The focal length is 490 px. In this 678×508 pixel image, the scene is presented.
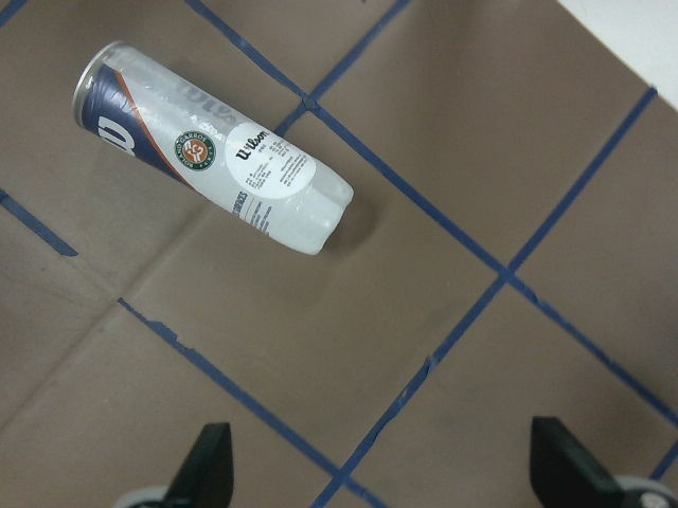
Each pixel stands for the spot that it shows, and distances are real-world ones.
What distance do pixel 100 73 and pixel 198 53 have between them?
0.343ft

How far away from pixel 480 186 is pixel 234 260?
23.6 cm

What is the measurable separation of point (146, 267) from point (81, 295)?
6.0 cm

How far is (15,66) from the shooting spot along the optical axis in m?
0.424

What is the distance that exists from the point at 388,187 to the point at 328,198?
3.84 inches

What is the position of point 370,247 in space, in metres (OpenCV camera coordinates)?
(0.023, -0.003, 0.446)

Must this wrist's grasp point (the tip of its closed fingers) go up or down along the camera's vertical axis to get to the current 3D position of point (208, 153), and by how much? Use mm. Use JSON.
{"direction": "up", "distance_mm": 131}

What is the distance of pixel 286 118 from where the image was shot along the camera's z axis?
443 mm

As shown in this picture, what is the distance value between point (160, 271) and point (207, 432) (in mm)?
317

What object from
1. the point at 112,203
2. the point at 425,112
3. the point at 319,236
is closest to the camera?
the point at 319,236

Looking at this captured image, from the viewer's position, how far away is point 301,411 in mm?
435

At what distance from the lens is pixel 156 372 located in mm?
425

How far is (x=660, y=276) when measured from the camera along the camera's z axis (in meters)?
0.471

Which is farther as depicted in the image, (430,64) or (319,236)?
(430,64)

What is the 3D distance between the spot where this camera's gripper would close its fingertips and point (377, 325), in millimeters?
285

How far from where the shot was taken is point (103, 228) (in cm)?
42.6

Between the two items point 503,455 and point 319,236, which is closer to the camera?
point 319,236

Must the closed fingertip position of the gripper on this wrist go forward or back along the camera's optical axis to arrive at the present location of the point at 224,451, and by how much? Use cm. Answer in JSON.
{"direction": "back", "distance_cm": 2.5}

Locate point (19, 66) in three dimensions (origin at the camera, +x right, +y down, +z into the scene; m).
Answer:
(-0.284, -0.161, 0.424)

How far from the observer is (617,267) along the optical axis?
1.534 feet

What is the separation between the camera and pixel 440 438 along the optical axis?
1.462 ft

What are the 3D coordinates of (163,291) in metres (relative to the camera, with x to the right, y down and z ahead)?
(-0.159, 0.036, 0.428)

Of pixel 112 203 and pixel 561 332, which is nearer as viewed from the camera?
pixel 112 203

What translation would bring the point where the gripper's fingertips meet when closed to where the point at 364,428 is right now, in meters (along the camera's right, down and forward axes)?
(0.007, 0.100, 0.280)

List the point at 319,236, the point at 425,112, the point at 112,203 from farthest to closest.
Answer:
1. the point at 425,112
2. the point at 112,203
3. the point at 319,236

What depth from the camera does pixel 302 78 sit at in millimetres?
446

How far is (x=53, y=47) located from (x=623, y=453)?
640 millimetres
